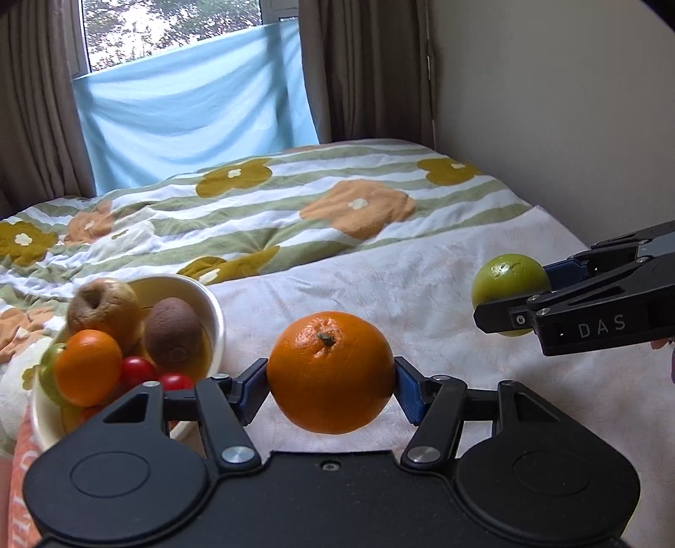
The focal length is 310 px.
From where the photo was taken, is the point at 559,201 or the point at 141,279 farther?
the point at 559,201

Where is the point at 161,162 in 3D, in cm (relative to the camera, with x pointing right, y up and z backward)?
(-80.9, 62.3, -125.4)

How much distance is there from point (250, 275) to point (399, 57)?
1213 millimetres

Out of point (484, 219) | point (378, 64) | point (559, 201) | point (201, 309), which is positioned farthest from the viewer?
point (378, 64)

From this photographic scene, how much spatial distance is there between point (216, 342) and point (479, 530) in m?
0.196

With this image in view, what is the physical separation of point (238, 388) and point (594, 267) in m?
0.219

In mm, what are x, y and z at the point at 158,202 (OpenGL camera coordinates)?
(-560, 295, -884)

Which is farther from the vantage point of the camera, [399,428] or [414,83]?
[414,83]

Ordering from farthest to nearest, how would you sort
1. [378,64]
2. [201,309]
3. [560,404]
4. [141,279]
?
[378,64]
[141,279]
[201,309]
[560,404]

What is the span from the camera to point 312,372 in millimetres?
118

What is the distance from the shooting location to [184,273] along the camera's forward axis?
0.647 m

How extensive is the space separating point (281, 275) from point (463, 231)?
0.724 feet

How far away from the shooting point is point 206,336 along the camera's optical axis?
229 millimetres

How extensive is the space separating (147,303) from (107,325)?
72 millimetres

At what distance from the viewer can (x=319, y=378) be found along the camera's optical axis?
0.383ft

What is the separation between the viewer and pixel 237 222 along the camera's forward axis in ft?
2.490

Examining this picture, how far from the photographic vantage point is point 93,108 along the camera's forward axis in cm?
95.7

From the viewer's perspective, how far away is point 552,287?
17.9 centimetres

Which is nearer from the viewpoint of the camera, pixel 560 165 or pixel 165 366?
pixel 165 366

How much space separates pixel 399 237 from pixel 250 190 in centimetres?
47.8

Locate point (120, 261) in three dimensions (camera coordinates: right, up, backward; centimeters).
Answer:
(-56.7, 8.5, -70.8)

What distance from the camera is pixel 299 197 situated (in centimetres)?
83.6

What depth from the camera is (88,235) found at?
843 millimetres
